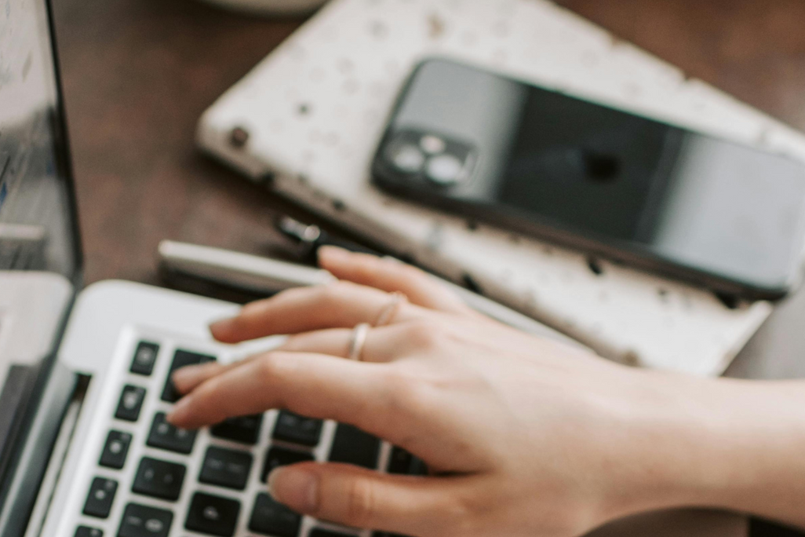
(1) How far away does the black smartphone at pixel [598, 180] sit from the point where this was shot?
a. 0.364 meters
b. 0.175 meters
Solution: a
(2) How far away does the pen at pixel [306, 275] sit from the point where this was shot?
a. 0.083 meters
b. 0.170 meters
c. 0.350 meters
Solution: c
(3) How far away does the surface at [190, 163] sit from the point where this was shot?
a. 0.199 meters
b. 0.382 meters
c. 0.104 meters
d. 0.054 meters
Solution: b
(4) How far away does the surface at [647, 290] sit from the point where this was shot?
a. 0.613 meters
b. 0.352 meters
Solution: b
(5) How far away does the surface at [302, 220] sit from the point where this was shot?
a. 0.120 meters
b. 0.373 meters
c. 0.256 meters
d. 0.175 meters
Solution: b
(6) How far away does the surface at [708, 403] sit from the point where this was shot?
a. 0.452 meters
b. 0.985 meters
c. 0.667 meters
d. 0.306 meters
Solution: d
